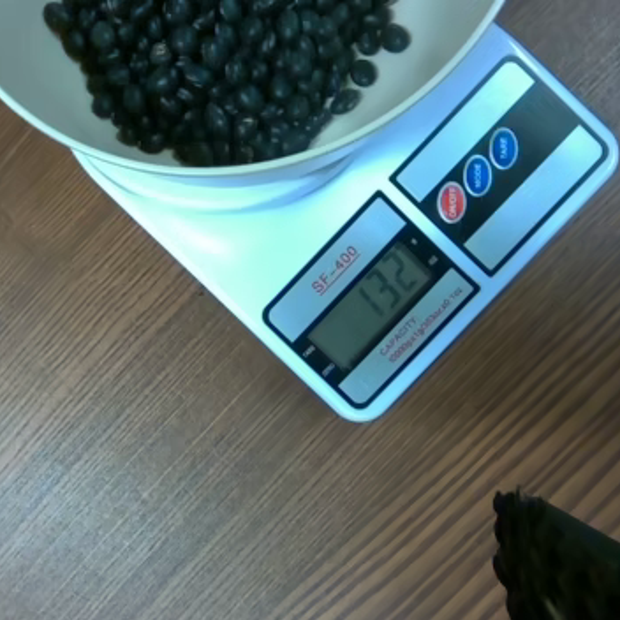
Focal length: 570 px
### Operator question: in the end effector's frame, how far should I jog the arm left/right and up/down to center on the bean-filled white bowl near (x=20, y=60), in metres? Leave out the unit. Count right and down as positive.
-0.070, -0.066

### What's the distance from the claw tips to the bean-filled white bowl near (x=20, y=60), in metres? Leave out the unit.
0.159

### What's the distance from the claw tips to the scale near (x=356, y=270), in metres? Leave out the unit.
0.145

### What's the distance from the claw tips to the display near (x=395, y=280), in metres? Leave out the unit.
0.149

